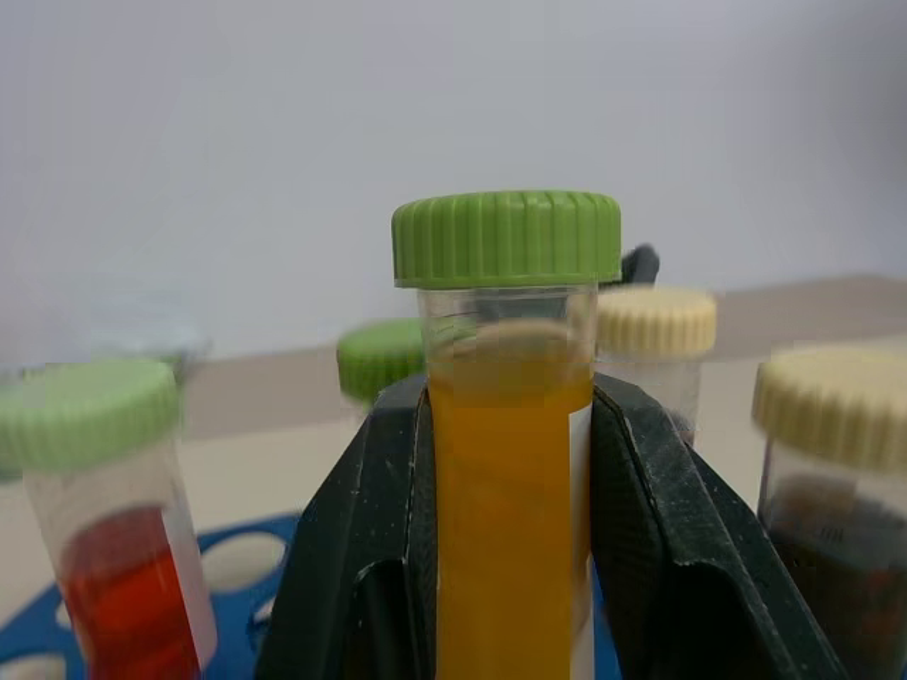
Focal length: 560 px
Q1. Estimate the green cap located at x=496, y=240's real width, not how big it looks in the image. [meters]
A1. I'd say 0.012 m.

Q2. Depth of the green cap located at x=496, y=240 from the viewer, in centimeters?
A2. Estimated at 7.2 cm.

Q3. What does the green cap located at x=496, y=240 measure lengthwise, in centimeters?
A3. It's about 3.2 cm long.

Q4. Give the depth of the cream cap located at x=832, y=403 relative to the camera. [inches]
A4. Estimated at 3.7 in.

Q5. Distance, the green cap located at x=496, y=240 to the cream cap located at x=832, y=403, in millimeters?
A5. I get 67 mm.

